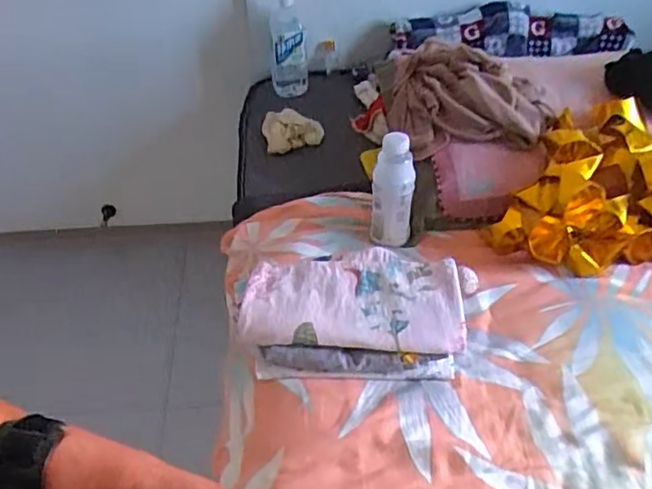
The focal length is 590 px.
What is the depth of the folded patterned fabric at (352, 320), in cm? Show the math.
Endpoints: (234, 312), (464, 312)
Physical span: about 31.3 cm
Span in pixels = 464 - 234 = 230 px
Depth = focal length * physical span / span in pixels = 590 * 31.3 / 230 = 80.3 cm
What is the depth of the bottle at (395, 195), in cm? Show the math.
Endpoints: (398, 132), (387, 246)
Physical span: about 18.3 cm
Span in pixels = sqrt((398 - 387)^2 + (246 - 132)^2) = 115 px
Depth = focal length * physical span / span in pixels = 590 * 18.3 / 115 = 93.9 cm
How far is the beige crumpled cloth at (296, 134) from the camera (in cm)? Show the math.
Endpoints: (261, 131), (324, 131)
Physical span: about 13.1 cm
Span in pixels = 324 - 261 = 63 px
Depth = focal length * physical span / span in pixels = 590 * 13.1 / 63 = 122.7 cm
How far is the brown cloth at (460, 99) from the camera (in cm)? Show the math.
Endpoints: (385, 112), (555, 112)
Physical span: about 28.4 cm
Span in pixels = 555 - 385 = 170 px
Depth = focal length * physical span / span in pixels = 590 * 28.4 / 170 = 98.6 cm
